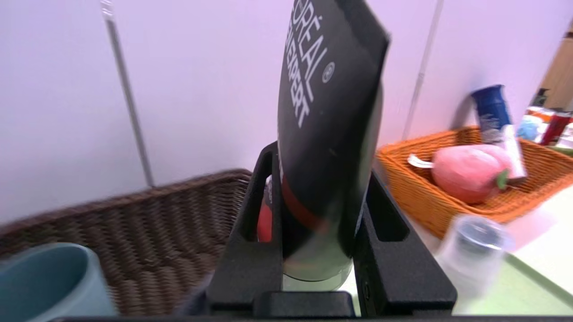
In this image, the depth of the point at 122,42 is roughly 256 mm.
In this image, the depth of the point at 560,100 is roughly 1677 mm.
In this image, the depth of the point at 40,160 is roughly 268 mm.
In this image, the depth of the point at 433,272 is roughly 69 mm.
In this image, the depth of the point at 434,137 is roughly 513 mm.
